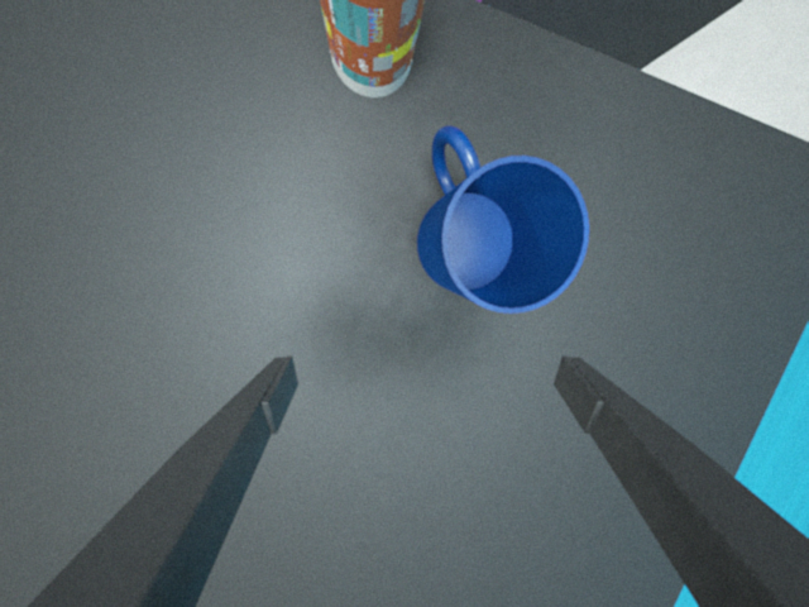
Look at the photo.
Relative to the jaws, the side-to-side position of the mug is 8.0 centimeters right.
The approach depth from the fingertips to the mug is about 17.1 centimeters.
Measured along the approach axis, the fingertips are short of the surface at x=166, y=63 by 18.4 centimeters.
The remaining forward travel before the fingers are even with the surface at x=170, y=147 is 16.6 centimeters.
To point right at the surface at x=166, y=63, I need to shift 18.4 centimeters left and 13.4 centimeters up.
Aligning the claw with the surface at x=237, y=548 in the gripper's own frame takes 17.5 centimeters left and 27.3 centimeters down.
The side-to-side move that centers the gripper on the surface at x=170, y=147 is 18.9 centimeters left.
